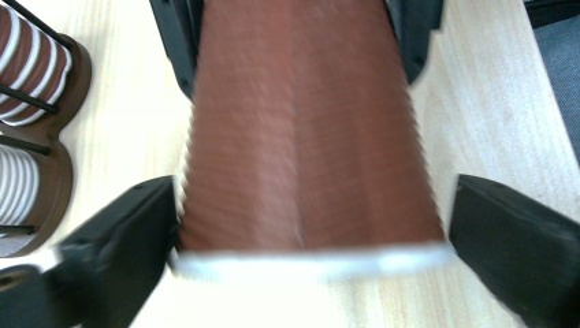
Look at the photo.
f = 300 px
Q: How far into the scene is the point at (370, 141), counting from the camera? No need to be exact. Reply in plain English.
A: The z-distance from the camera to the point at (370, 141) is 7 cm.
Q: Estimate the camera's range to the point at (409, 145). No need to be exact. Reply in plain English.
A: The point at (409, 145) lies at roughly 7 cm from the camera.
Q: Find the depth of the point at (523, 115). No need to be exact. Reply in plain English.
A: The point at (523, 115) lies at roughly 17 cm from the camera.
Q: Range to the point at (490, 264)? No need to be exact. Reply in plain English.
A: Along the camera's viewing axis, the point at (490, 264) is 7 cm out.
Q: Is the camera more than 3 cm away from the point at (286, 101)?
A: Yes
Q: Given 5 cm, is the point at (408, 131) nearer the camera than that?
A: No
